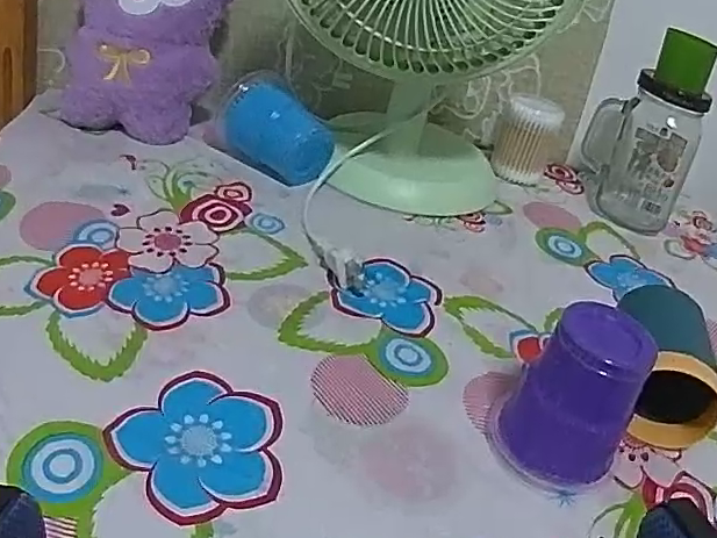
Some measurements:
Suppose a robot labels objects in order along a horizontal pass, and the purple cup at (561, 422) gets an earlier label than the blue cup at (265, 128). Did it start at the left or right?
right

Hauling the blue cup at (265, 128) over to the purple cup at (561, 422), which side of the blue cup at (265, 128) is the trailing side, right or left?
left

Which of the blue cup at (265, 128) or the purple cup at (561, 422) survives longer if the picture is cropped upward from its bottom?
the blue cup

